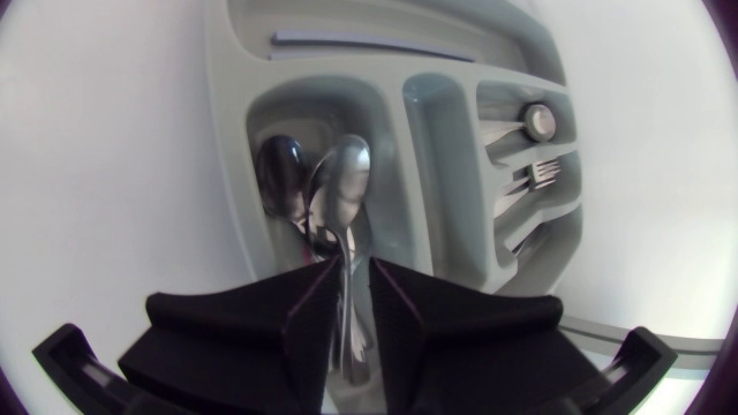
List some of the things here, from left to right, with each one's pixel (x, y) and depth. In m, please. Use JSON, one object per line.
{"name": "gray cutlery tray", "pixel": [434, 186], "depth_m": 0.151}
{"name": "silver fork", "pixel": [540, 174], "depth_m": 0.241}

